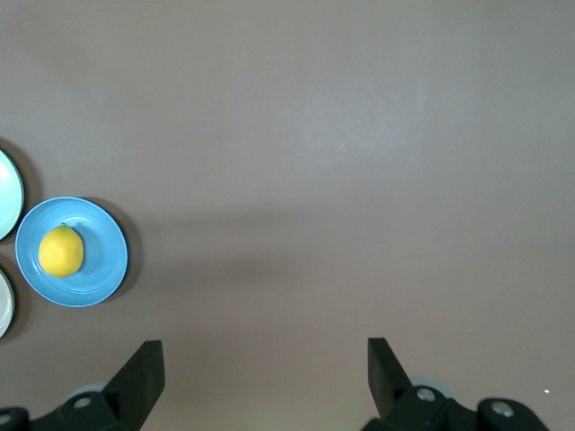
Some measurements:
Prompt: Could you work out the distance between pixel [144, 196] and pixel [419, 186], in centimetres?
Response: The distance is about 47.6 cm.

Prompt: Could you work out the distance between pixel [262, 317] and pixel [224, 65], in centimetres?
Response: The distance is about 44.1 cm.

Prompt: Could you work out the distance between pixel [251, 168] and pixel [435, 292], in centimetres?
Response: The distance is about 39.1 cm.

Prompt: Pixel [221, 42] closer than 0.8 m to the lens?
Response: yes

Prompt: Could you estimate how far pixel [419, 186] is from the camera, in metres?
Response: The camera is 0.588 m from pixel [419, 186].

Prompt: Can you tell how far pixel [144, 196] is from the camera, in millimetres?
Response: Roughly 609 mm.

